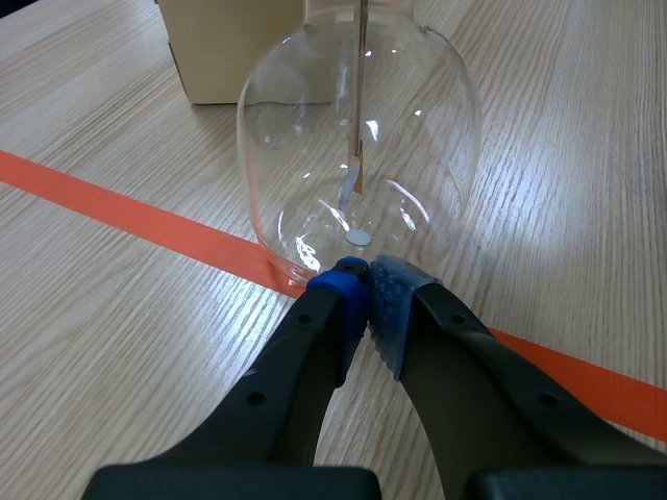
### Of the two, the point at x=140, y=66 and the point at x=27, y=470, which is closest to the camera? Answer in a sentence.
The point at x=27, y=470 is the nearer one.

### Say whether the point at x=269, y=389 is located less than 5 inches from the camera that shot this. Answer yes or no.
yes

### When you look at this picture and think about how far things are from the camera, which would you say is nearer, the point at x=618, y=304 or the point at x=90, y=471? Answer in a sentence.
The closer one is the point at x=90, y=471.

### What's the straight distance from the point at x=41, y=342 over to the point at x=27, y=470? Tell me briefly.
Around 2.0 inches.

